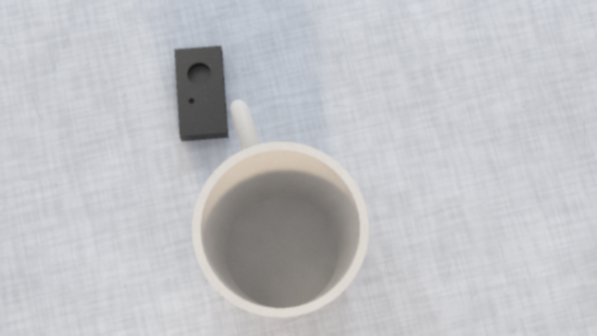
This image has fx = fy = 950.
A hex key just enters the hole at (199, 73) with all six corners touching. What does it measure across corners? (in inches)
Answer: 0.6 inches
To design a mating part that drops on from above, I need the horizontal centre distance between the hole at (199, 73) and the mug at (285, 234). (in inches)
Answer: 5.1 inches
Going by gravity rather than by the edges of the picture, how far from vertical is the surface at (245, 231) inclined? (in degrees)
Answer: 90 degrees
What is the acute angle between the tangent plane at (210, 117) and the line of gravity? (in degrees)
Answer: 90 degrees
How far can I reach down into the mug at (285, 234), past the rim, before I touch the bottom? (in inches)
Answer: 4.3 inches
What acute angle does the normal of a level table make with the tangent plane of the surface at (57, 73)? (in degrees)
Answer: 90 degrees
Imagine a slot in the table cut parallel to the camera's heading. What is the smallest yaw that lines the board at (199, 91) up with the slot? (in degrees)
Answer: 7 degrees
